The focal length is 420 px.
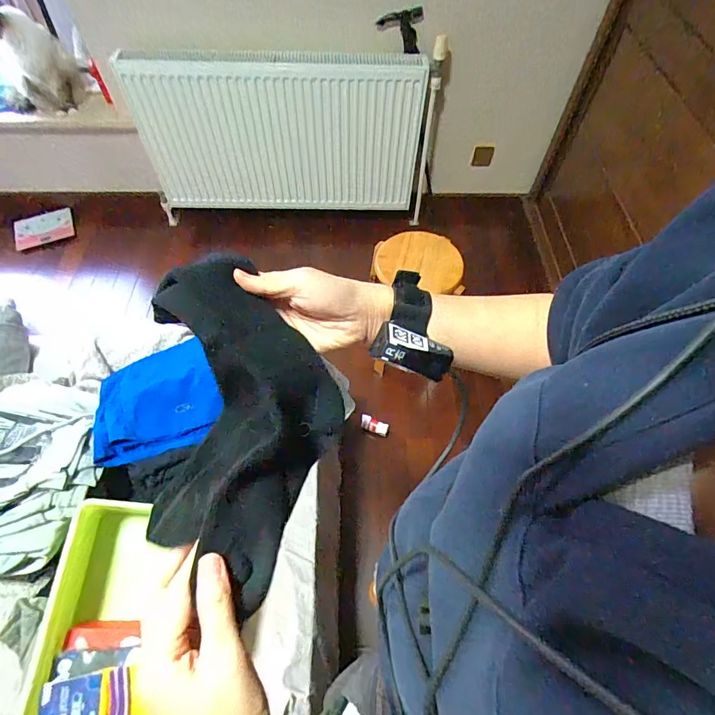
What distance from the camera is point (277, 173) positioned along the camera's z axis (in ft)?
5.335

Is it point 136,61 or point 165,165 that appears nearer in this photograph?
point 136,61

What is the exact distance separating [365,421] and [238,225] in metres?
1.046

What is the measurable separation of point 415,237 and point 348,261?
77.6 cm

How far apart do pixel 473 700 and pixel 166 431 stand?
659 millimetres

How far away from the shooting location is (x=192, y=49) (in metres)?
1.182

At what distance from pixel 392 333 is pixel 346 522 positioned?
1.084 metres

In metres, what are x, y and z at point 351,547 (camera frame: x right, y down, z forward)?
(-0.017, 0.570, 1.265)

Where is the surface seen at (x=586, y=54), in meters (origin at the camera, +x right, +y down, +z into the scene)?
(0.832, -1.100, 1.531)

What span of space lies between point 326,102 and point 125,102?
652mm

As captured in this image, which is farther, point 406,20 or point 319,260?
point 319,260

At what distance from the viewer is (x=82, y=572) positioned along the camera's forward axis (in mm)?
596

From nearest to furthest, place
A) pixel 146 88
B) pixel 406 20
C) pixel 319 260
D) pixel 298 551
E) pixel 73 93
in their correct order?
pixel 298 551
pixel 406 20
pixel 146 88
pixel 73 93
pixel 319 260

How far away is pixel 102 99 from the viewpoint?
58.74 inches

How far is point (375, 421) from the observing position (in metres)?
1.430

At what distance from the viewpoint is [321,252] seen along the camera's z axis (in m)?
2.031

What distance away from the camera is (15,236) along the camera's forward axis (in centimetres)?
173.2

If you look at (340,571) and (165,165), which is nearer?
(340,571)

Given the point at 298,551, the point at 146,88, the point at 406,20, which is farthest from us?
the point at 146,88

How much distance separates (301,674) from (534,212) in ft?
6.457

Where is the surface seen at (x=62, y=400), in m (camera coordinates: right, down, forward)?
(-0.527, 0.077, 0.754)

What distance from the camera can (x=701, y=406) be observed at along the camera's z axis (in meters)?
0.175

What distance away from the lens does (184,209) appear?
1.730 metres
